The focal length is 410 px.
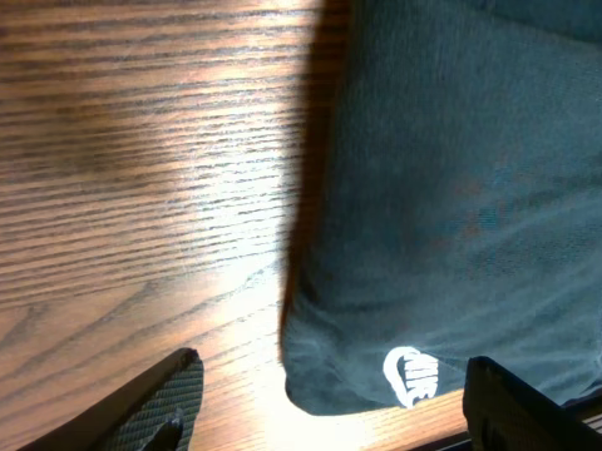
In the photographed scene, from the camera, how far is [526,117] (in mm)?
107

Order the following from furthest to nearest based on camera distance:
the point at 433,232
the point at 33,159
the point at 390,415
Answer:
the point at 390,415 > the point at 433,232 > the point at 33,159

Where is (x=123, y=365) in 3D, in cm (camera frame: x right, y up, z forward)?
(-6.4, -5.1, 15.4)

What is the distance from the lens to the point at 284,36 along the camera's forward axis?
97mm

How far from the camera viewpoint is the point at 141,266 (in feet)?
0.421

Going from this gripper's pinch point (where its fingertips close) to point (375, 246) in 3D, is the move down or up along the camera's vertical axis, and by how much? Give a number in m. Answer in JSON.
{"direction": "up", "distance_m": 0.027}

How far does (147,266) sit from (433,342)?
11.1cm

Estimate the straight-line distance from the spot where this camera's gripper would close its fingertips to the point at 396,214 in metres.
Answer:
0.050

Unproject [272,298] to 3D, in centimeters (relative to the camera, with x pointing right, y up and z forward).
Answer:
(-1.0, -2.7, 15.1)

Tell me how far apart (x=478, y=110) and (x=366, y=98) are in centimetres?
3.1

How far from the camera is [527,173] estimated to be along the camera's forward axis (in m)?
0.120

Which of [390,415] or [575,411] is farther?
[575,411]

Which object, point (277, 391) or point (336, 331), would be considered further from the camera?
point (277, 391)

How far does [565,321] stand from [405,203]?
0.114 metres

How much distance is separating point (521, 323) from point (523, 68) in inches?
4.53

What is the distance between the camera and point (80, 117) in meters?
0.098

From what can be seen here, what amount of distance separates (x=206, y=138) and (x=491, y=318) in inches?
5.07

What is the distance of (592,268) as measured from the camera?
15.7cm

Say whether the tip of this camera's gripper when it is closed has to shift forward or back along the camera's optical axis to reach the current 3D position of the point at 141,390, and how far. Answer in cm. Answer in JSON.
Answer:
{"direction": "back", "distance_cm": 2.2}

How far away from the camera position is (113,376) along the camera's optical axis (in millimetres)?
156

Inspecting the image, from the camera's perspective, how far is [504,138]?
0.110m

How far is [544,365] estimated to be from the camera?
19.3 centimetres

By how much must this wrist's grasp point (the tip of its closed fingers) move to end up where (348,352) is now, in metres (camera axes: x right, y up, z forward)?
(0.011, -0.014, 0.058)

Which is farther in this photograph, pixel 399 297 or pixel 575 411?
pixel 575 411

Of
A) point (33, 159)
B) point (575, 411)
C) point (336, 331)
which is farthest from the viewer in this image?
point (575, 411)

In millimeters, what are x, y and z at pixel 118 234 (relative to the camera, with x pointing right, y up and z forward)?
(-51, -3, 120)
